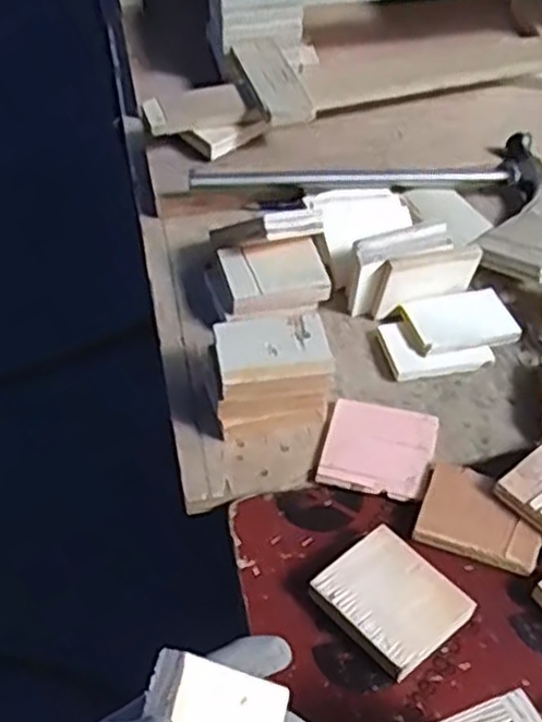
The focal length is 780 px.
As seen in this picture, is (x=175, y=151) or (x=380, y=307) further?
(x=175, y=151)

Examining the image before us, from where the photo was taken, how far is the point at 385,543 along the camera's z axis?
0.566m

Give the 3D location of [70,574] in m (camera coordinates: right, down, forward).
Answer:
(-0.329, 0.350, 1.218)

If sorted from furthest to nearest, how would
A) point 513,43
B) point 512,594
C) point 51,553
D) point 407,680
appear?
point 51,553 → point 513,43 → point 512,594 → point 407,680

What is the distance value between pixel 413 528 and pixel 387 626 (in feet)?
0.311

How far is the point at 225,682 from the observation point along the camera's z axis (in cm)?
32.8

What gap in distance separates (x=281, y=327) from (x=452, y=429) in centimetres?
16.6

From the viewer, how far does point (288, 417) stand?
25.88 inches

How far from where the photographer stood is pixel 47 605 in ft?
3.846

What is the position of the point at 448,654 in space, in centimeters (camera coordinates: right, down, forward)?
(12.5, 20.7, 52.6)

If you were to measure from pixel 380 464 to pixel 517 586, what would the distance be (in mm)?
141

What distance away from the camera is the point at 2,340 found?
1897 mm

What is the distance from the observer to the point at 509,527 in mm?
583

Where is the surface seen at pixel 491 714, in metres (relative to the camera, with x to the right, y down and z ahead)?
(0.123, 0.197, 0.411)

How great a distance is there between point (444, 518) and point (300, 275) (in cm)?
26.0

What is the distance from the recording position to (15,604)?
118.0cm

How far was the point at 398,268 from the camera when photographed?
28.49 inches

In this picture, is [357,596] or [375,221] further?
[375,221]

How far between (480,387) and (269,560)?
25.3 cm

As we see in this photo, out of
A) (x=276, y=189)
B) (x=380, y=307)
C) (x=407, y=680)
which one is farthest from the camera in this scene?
(x=276, y=189)

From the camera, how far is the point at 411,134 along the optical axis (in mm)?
916

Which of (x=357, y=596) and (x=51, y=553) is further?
(x=51, y=553)

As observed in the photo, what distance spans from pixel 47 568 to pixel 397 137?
32.53 inches
